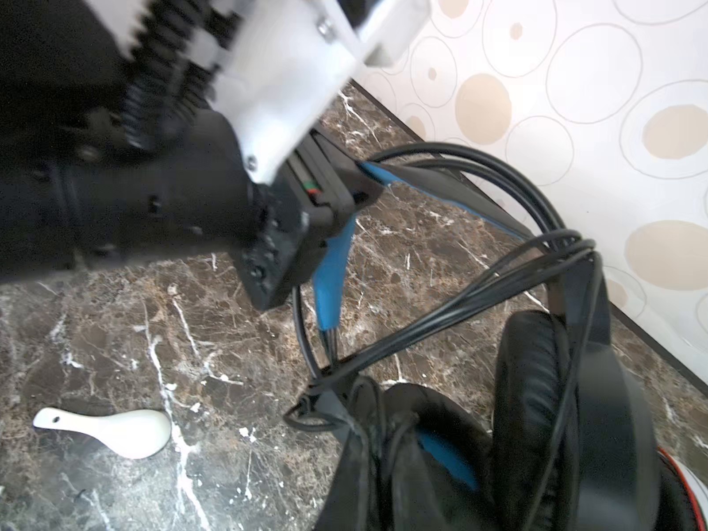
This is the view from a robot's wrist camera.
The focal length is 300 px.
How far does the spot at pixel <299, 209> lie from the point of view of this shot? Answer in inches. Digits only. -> 4.4
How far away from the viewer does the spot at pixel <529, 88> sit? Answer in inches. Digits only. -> 15.6
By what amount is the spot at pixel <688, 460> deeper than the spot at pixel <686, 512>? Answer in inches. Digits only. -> 3.8
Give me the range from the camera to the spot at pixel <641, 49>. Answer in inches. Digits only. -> 11.3
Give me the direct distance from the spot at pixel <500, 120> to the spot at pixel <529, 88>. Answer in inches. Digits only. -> 2.4
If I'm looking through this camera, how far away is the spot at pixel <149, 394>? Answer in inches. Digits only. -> 14.6
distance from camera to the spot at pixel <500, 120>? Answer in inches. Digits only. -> 17.9
